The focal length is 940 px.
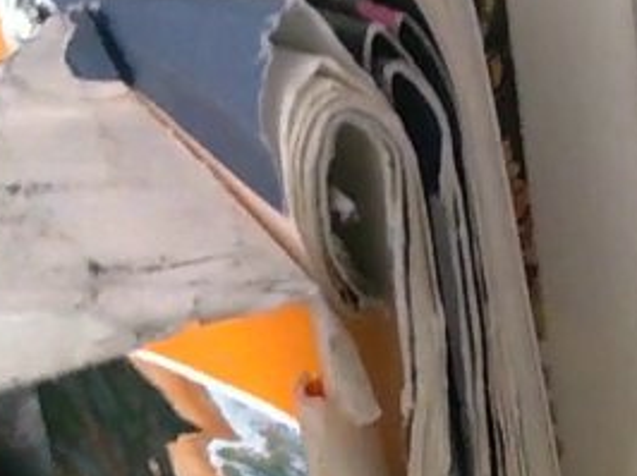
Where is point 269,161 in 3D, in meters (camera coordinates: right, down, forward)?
(-0.003, -0.005, 0.064)

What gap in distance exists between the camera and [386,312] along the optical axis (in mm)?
72

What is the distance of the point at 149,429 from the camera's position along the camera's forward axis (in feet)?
0.52

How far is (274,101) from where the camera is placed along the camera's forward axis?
6.4 centimetres

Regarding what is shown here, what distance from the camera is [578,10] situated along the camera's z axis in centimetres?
8.0

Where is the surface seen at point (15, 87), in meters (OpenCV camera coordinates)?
(-0.021, -0.011, 0.070)

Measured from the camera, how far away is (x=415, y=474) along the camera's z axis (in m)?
0.07

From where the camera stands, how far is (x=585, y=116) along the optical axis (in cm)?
8.1

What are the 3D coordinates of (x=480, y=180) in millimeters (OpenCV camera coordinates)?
(13, -5, 75)

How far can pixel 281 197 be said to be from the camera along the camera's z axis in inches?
2.51

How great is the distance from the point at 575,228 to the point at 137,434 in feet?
0.33

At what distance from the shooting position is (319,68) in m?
0.06

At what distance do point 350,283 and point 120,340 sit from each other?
0.67 inches

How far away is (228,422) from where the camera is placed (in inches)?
5.14

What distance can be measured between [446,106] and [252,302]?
0.86 inches

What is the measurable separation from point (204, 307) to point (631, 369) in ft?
0.14

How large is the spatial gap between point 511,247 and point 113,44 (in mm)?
35
